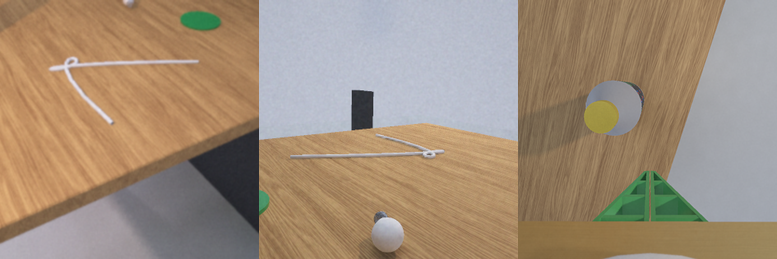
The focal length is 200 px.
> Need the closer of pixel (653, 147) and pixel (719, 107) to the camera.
Pixel (653, 147)
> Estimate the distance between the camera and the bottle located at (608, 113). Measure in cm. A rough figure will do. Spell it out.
Eighteen centimetres
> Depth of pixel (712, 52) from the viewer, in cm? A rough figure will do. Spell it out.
One hundred seven centimetres
